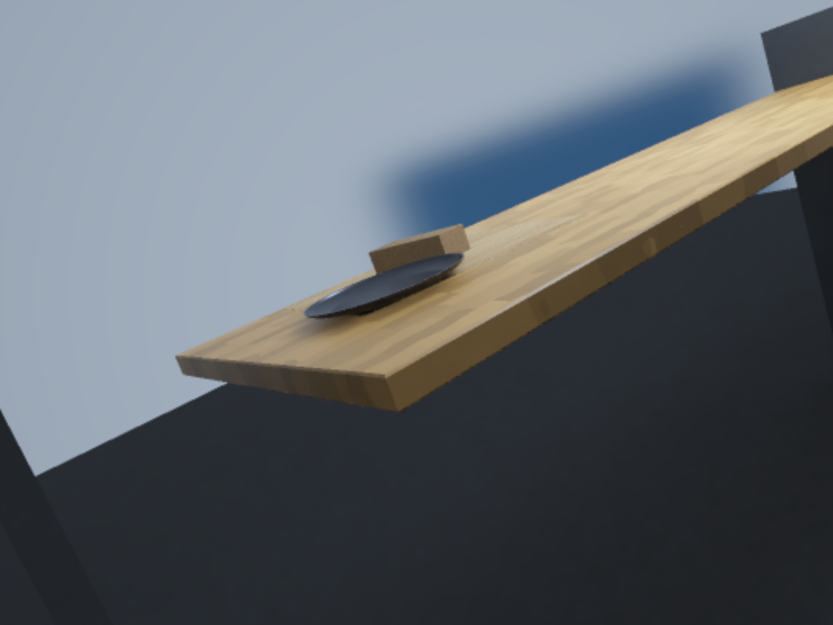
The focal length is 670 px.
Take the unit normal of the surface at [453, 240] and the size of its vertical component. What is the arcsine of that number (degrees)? 1 deg
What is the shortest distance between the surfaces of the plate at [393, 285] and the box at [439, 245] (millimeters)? 31 mm
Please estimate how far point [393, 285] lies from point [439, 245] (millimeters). 104 mm
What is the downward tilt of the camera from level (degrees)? 11 deg
